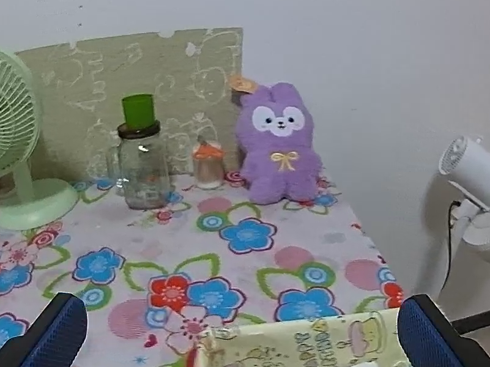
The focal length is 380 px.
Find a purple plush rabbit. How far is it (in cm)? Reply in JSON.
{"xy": [273, 131], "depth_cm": 62.2}
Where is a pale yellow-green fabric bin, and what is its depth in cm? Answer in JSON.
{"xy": [238, 359], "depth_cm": 27.1}
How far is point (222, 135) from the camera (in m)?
0.729
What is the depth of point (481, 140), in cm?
77.7
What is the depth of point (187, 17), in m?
0.622
